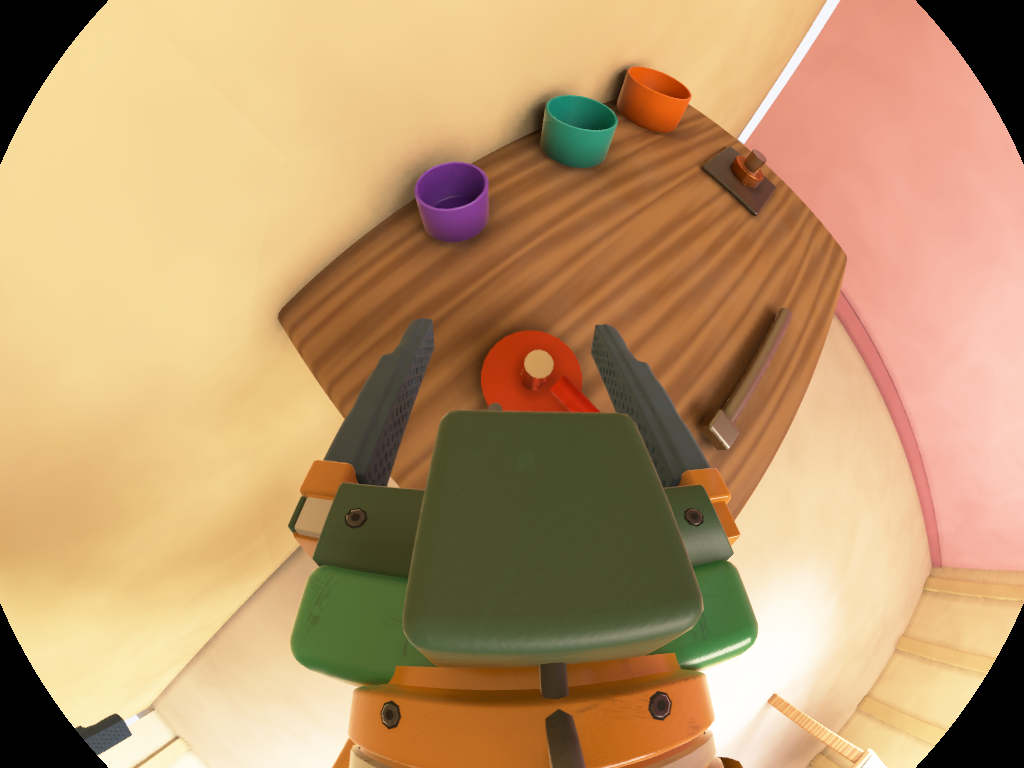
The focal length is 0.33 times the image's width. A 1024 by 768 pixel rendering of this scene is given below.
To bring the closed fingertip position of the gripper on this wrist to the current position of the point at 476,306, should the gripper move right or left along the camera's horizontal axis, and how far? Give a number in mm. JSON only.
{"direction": "left", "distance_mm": 28}

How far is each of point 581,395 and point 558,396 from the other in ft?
0.040

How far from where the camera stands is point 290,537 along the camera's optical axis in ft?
2.442

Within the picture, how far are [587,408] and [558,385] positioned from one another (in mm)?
19

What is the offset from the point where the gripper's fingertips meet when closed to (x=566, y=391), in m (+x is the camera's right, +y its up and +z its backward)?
(0.027, -0.028, -0.005)

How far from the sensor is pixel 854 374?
1129 millimetres

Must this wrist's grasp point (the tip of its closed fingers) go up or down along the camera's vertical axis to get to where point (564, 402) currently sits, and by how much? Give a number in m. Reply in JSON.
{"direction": "down", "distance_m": 0.034}

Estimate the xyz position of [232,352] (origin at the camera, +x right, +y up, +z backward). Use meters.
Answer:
(-0.248, 0.028, -0.225)

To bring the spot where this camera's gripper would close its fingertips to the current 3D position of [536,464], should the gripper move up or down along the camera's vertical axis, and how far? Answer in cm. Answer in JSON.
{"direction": "down", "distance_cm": 3.5}

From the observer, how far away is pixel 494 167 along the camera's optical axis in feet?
0.933

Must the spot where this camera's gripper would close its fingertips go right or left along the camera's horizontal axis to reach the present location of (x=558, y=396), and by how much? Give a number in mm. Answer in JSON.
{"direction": "right", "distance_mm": 23}

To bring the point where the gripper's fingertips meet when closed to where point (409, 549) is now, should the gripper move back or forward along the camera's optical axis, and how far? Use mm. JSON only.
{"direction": "back", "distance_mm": 115}

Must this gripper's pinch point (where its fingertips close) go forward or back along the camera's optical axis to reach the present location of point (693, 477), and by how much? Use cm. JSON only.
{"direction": "back", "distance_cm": 8.8}

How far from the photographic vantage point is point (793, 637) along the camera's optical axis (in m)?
0.840

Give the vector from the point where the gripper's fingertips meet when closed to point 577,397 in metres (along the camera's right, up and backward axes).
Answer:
(0.033, -0.031, -0.005)

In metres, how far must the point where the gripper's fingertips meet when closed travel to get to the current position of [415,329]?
0.049

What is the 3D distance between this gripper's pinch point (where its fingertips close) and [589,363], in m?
0.097

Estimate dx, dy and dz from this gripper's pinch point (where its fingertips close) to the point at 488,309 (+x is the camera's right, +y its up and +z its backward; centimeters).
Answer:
(-1.9, 3.2, -8.4)

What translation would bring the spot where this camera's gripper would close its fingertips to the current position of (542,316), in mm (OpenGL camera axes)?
(22, 27, -84)
